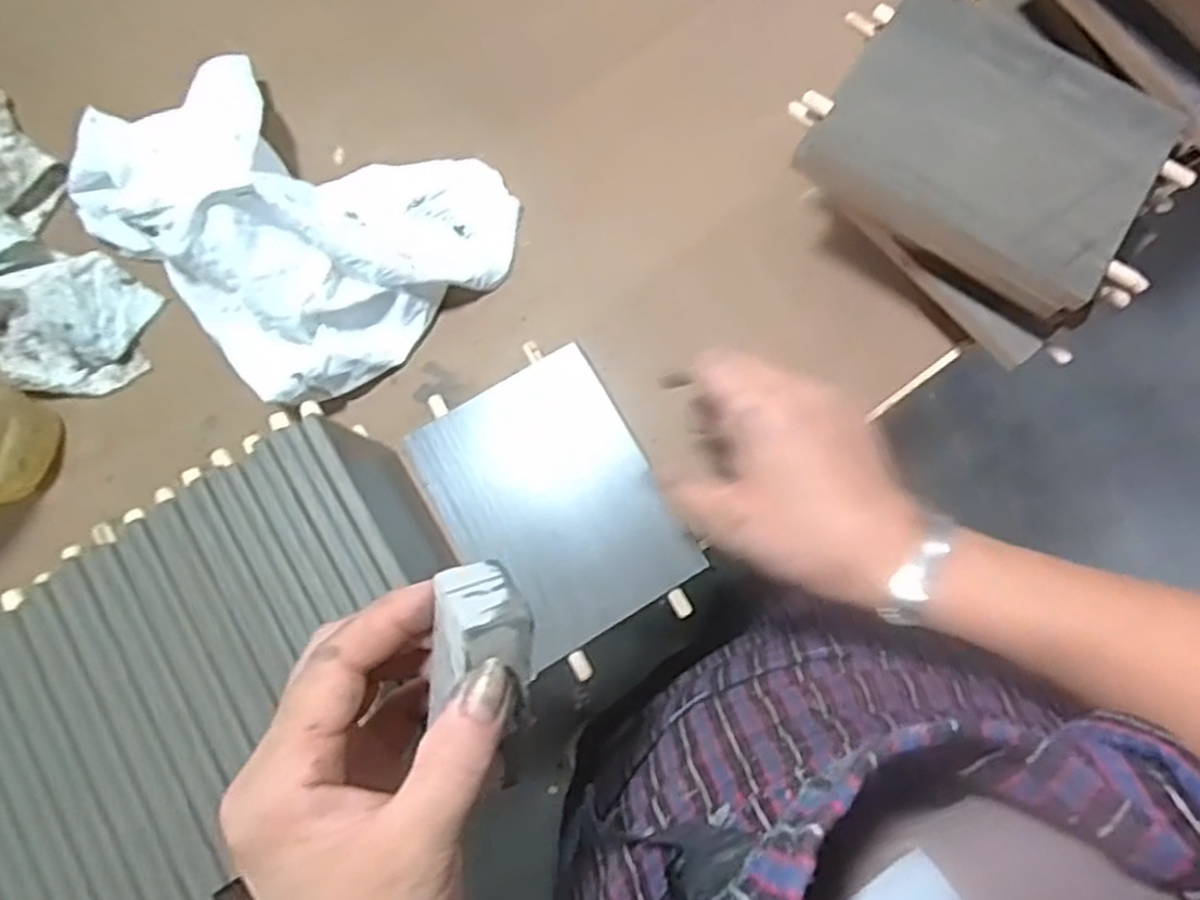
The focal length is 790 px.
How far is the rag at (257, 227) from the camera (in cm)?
45.3
